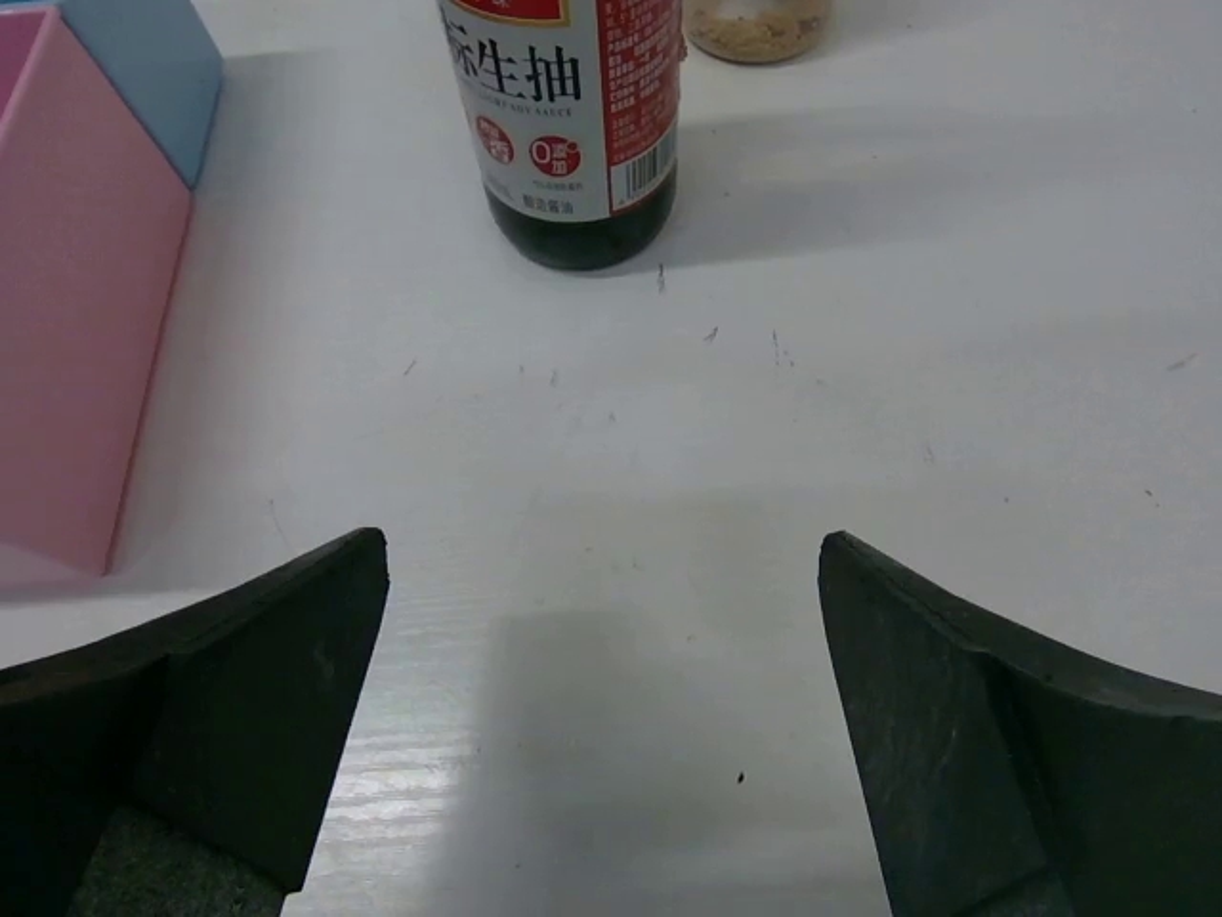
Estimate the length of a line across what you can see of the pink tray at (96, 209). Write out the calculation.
True size ≈ 14.9 cm
Opposite edges: (95, 67), (95, 574)
Size in pixels = 574 - 67 = 507 px
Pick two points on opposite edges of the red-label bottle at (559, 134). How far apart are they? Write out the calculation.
True size ≈ 6.0 cm
Opposite edges: (474, 134), (676, 134)
Size in pixels = 676 - 474 = 202 px
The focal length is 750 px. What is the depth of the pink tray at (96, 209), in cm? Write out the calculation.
Distance = focal length * true size / size in pixels = 750 * 14.9 / 507 = 22.0 cm
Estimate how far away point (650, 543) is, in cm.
20.8
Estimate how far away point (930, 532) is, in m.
0.21
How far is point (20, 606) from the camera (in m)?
0.21
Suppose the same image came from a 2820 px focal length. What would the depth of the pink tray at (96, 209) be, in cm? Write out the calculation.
Distance = focal length * true size / size in pixels = 2820 * 14.9 / 507 = 82.9 cm
